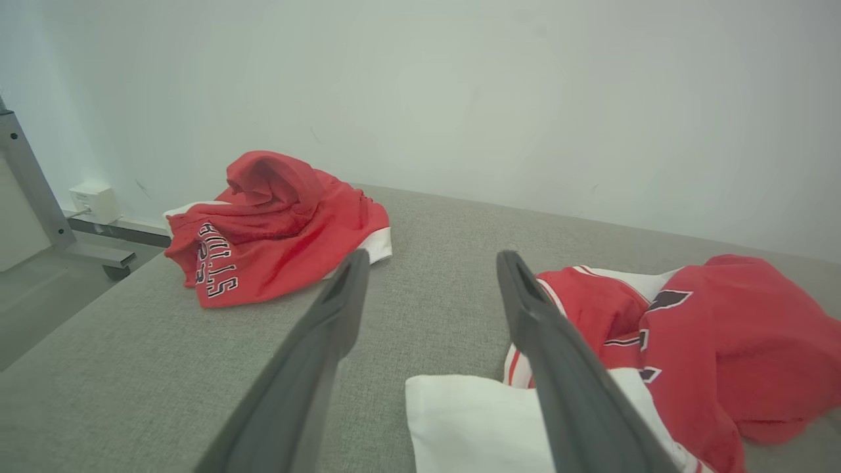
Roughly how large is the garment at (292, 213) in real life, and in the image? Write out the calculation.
Real span ≈ 18.7 cm
Edges: (170, 257), (359, 190)
Span in pixels = √((359 − 170)² + (257 − 190)²) = 201 px
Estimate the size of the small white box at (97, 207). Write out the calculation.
Real span ≈ 11.0 cm
Edges: (88, 183), (103, 223)
Span in pixels = √((103 − 88)² + (223 − 183)²) = 43 px
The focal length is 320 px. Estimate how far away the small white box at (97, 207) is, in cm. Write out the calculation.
Depth = focal length × real span / span in pixels = 320 × 11.0 / 43 = 81.9 cm
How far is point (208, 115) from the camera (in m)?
0.658
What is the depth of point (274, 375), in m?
0.066
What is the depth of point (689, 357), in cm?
18.9
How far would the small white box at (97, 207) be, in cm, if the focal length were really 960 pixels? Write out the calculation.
Depth = focal length × real span / span in pixels = 960 × 11.0 / 43 = 245.6 cm
